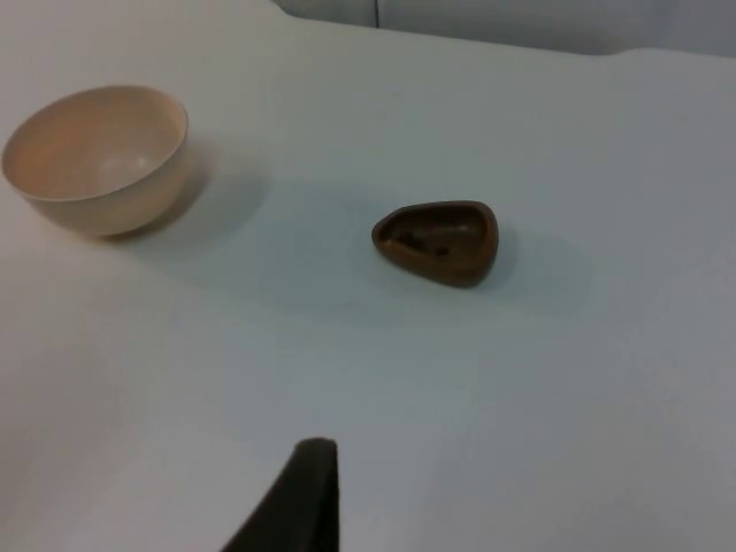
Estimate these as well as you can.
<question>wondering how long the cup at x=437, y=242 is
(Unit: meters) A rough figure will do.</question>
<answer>0.09</answer>
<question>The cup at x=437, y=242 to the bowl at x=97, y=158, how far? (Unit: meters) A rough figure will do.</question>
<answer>0.31</answer>
